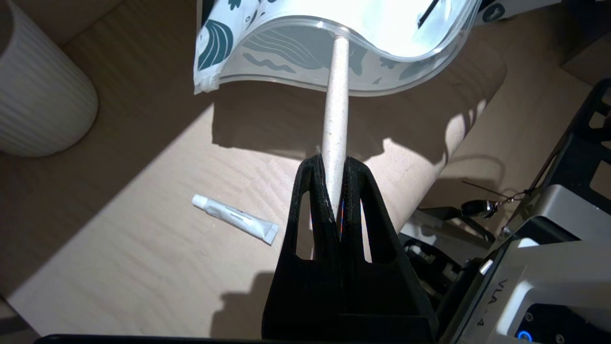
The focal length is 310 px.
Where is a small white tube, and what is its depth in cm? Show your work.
Location: (235, 219)
Edge pixels: (194, 195), (275, 236)
Span in the image = √((275 − 194)² + (236 − 195)²) = 91 px
Physical span ≈ 7.4 cm
Distance = focal length × physical span / span in the image = 310 × 7.4 / 91 = 25.2 cm
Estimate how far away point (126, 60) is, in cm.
29.4
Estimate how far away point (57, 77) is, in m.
0.223
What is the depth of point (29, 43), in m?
0.199
